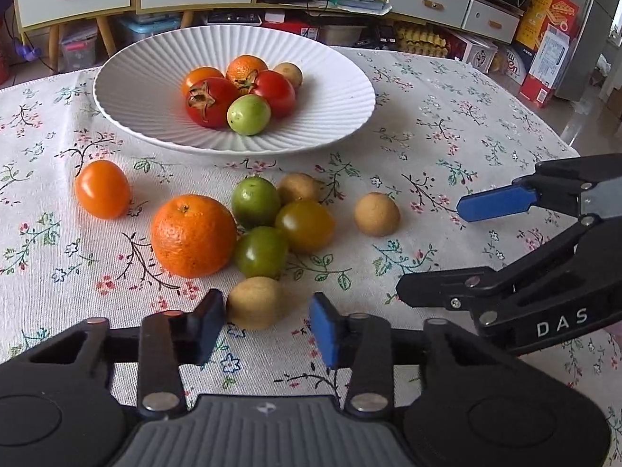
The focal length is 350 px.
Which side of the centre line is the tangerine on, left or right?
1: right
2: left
2
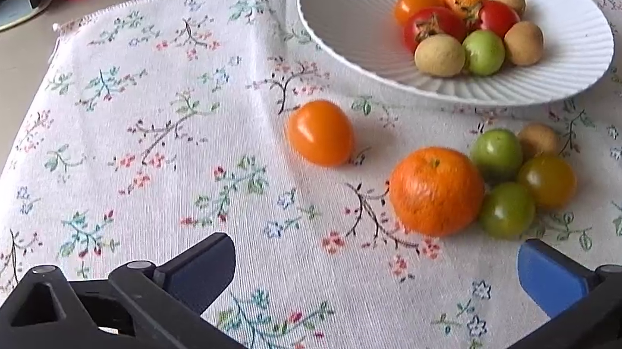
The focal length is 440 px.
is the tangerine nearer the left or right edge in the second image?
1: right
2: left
1
